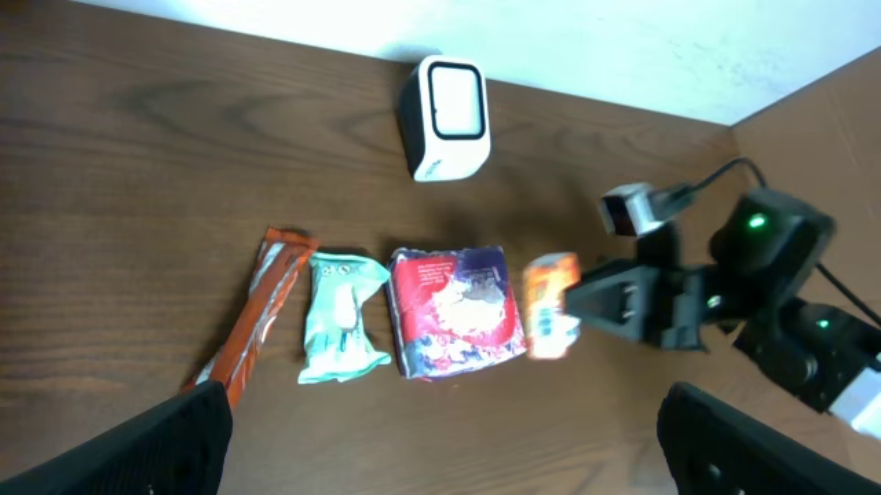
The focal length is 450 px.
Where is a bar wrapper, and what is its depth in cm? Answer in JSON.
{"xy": [450, 294], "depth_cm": 43.7}
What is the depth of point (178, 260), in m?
0.388
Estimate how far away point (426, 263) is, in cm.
43.8
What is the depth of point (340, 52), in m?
0.533
